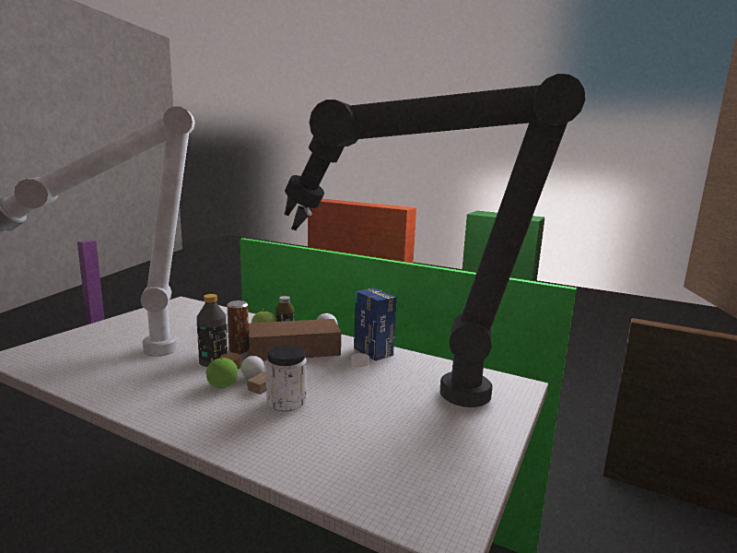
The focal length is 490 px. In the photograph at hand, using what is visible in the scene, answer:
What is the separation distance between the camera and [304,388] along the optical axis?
1.03 meters

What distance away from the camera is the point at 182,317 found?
1.54m

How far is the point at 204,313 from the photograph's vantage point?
118.2 centimetres

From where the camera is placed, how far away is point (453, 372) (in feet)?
3.58

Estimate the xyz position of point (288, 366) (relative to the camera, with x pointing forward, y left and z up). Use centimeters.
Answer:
(99.2, 16.3, -18.3)

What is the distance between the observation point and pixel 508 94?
2.998ft

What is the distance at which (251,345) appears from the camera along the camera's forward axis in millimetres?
1232

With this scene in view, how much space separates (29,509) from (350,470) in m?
1.65

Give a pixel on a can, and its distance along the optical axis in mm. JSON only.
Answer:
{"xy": [238, 326], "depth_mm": 1264}

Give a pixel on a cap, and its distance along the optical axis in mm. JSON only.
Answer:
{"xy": [360, 359], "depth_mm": 1237}

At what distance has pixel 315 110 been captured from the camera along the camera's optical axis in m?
0.96

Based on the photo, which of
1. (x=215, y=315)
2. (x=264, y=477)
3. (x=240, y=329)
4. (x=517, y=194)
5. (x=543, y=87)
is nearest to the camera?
(x=264, y=477)

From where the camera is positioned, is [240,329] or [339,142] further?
[240,329]

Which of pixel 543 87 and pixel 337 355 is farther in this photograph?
pixel 337 355

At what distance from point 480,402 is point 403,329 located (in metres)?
0.68

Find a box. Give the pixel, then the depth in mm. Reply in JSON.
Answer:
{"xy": [374, 323], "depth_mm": 1257}

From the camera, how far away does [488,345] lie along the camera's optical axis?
1024mm

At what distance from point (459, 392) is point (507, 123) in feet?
1.85

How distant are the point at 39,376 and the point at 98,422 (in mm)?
264

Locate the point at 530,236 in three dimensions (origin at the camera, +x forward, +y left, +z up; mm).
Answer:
(2711, -902, 224)
